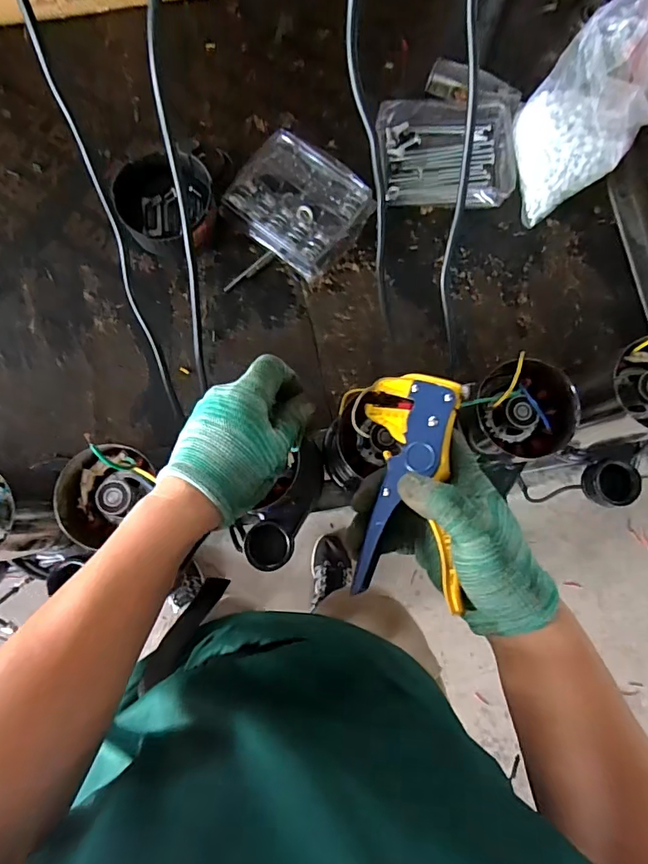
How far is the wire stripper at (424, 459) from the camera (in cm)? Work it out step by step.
Opposite edges: (461, 389), (446, 602)
Physical size ≈ 15.9 cm
Size in pixels = √((461 − 446)² + (602 − 389)²) = 214 px
Focal length ≈ 480 px
Distance = focal length × physical size / size in pixels = 480 × 15.9 / 214 = 35.7 cm
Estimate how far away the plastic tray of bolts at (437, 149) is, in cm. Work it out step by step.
Opposite edges: (380, 151), (514, 151)
Physical size ≈ 17.8 cm
Size in pixels = 514 − 380 = 134 px
Distance = focal length × physical size / size in pixels = 480 × 17.8 / 134 = 63.8 cm
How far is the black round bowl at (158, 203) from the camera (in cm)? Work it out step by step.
Opposite edges: (112, 201), (215, 201)
Physical size ≈ 13.3 cm
Size in pixels = 215 − 112 = 103 px
Distance = focal length × physical size / size in pixels = 480 × 13.3 / 103 = 62.0 cm
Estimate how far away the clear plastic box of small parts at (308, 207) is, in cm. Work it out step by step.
Opposite edges: (248, 161), (353, 244)
Physical size ≈ 17.8 cm
Size in pixels = √((353 − 248)² + (244 − 161)²) = 134 px
Distance = focal length × physical size / size in pixels = 480 × 17.8 / 134 = 63.8 cm
